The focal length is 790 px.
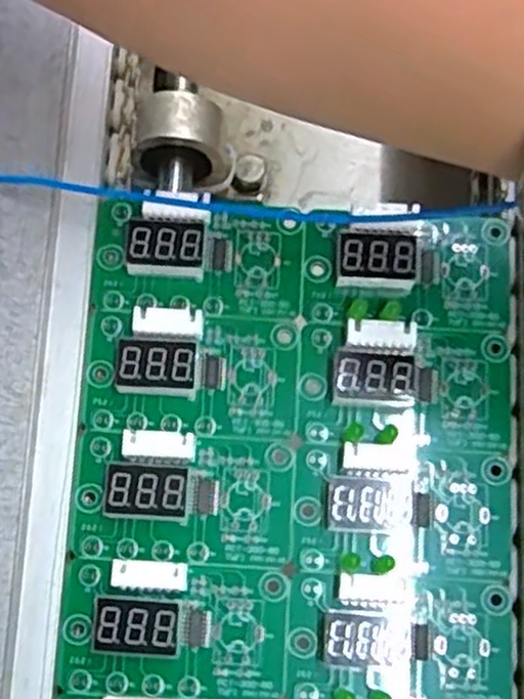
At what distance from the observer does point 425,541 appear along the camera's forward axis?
0.220 m

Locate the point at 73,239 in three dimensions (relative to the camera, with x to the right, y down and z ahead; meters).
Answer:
(-0.055, -0.031, 0.234)

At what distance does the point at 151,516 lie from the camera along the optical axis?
0.213 metres

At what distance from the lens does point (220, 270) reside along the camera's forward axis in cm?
24.1

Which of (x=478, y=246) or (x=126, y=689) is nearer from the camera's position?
(x=126, y=689)

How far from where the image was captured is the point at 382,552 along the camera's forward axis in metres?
0.218

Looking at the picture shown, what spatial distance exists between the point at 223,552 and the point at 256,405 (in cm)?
4.4

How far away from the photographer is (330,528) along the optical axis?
8.65 inches

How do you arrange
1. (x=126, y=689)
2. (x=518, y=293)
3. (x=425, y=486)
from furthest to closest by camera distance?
(x=518, y=293) → (x=425, y=486) → (x=126, y=689)

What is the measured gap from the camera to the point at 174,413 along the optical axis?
22.8 centimetres

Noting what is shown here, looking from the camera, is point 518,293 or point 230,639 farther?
point 518,293

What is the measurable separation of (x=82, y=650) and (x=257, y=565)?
2.12 inches

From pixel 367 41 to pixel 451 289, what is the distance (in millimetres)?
104

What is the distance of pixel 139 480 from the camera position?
0.214m

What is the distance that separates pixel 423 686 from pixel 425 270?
121 millimetres

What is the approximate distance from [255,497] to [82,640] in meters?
0.062

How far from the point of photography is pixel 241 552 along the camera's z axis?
0.217 m

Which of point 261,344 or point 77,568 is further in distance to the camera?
point 261,344

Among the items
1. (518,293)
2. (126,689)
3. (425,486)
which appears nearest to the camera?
(126,689)

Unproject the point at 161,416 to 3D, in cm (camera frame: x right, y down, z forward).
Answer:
(-3.0, 2.0, 22.8)

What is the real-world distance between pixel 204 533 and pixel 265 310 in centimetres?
6.9

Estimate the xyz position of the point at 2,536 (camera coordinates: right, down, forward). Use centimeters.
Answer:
(-6.9, 5.0, 20.2)

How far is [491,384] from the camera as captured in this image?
23.6 cm
